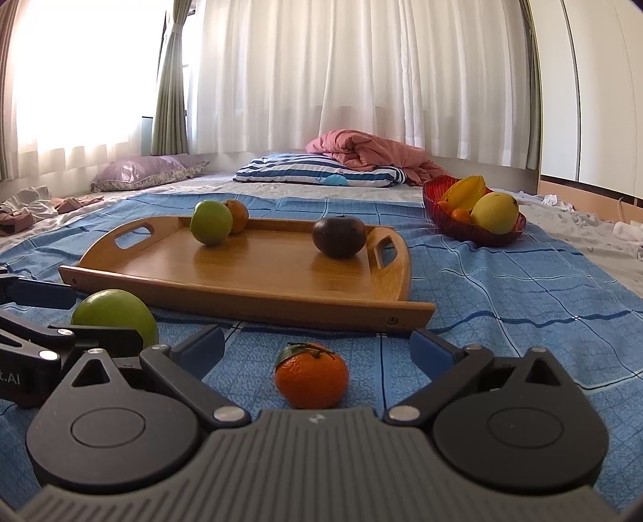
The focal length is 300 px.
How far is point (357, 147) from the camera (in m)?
1.159
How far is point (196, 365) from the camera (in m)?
0.100
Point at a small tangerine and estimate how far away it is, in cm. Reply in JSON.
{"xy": [311, 375], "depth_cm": 14.1}
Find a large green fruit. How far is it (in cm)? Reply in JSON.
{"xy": [114, 317], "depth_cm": 14.2}
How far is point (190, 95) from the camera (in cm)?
163.3
